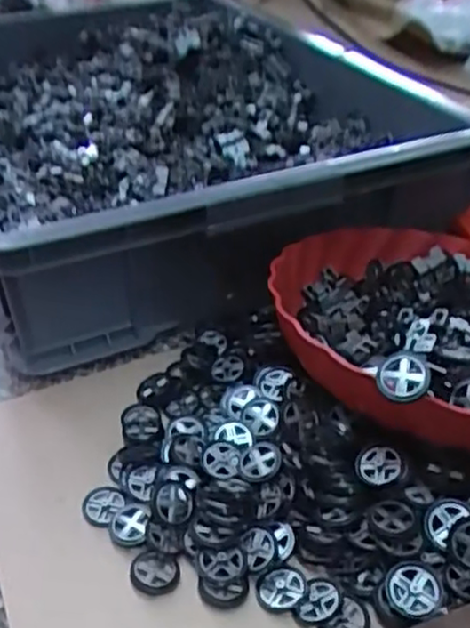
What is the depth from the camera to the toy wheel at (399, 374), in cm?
37.4
